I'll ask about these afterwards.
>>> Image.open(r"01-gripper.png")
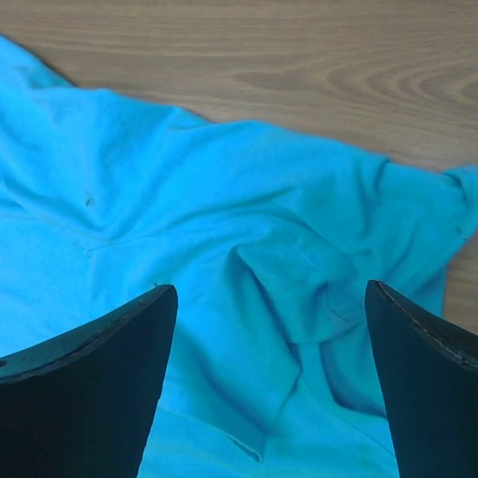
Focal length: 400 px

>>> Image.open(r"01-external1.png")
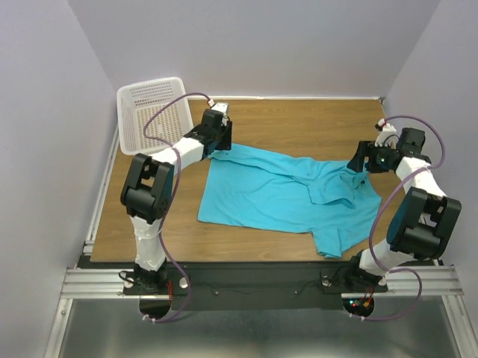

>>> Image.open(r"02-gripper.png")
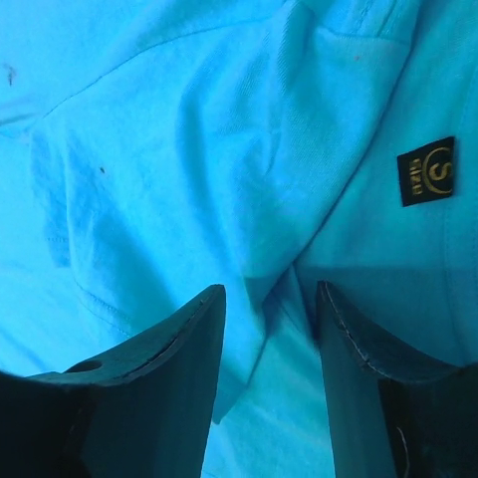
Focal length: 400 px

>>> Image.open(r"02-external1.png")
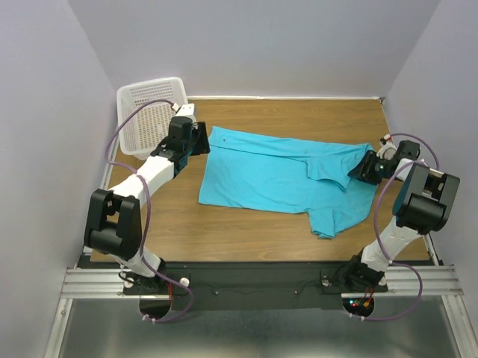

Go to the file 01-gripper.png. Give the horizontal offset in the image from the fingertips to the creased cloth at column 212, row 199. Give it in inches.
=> Left by 1.5 inches
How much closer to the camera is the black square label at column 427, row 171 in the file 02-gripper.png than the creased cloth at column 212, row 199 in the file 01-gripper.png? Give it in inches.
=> 4.8 inches
